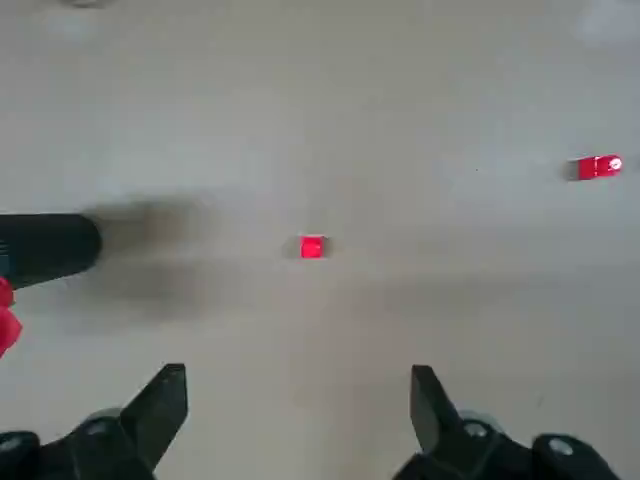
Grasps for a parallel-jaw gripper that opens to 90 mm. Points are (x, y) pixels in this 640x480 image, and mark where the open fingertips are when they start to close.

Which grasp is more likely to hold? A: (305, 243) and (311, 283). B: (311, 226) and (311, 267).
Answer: B

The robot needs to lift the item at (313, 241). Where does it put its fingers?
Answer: [[295, 246], [327, 246]]

